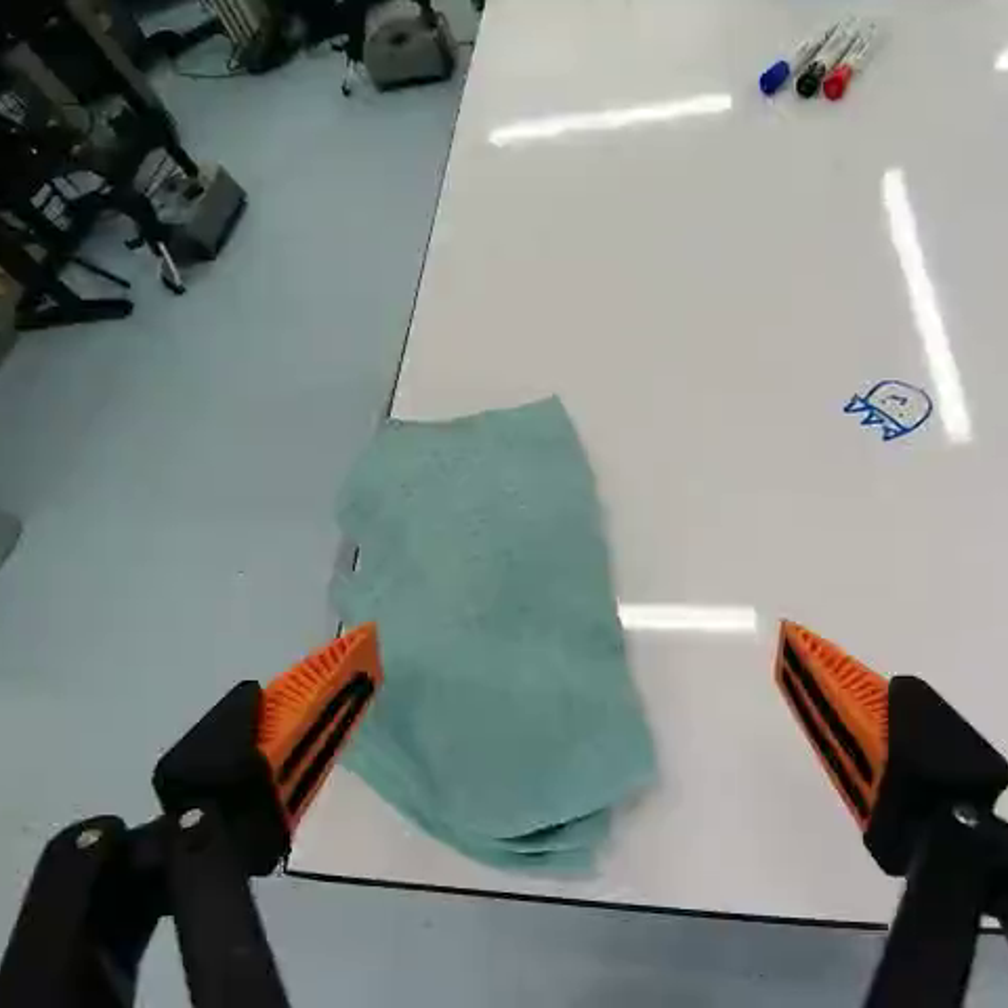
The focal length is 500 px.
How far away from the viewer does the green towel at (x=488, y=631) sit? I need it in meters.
About 0.249 meters

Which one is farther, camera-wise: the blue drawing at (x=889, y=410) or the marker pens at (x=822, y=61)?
The marker pens

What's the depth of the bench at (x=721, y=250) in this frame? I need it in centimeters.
About 37.3 centimeters

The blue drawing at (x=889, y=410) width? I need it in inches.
About 1.4 inches

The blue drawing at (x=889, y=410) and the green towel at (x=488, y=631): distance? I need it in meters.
About 0.261 meters

